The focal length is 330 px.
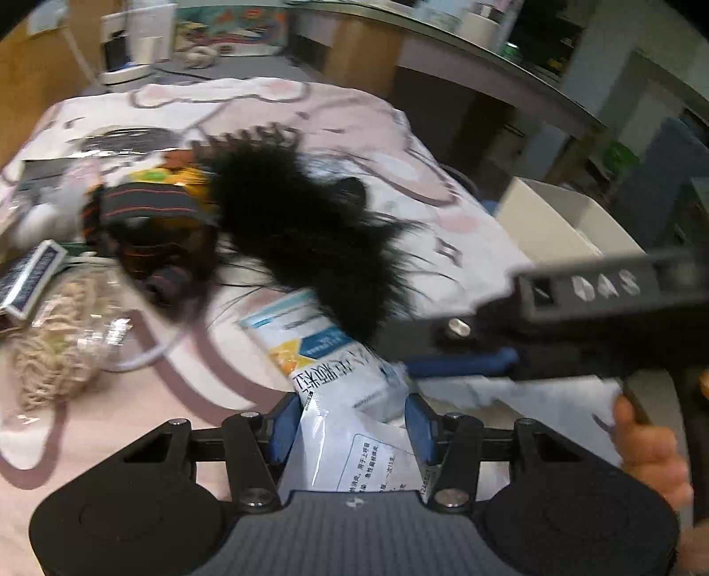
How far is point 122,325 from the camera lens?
149 mm

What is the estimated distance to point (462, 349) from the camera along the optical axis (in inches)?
4.44

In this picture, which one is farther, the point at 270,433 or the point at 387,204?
the point at 387,204

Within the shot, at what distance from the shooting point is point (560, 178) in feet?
3.684

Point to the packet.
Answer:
(354, 398)

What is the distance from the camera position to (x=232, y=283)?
20.4cm

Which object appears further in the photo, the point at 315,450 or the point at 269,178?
the point at 269,178

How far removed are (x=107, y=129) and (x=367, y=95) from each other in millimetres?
435

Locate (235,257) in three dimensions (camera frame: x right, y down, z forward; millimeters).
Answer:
(-82, -45, 216)

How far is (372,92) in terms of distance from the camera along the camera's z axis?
63.9cm

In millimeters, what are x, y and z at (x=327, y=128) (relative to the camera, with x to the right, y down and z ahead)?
(-35, -264, 391)

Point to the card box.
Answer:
(31, 276)

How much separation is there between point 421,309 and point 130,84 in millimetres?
641

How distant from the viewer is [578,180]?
1890mm

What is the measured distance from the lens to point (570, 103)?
2.506 feet

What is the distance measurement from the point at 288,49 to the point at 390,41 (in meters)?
0.420

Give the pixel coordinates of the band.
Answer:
(150,205)

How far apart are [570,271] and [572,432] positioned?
18.2cm

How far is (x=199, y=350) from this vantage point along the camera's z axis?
0.563 feet

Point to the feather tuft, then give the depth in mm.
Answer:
(301, 231), 176 mm

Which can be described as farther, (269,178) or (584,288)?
(269,178)
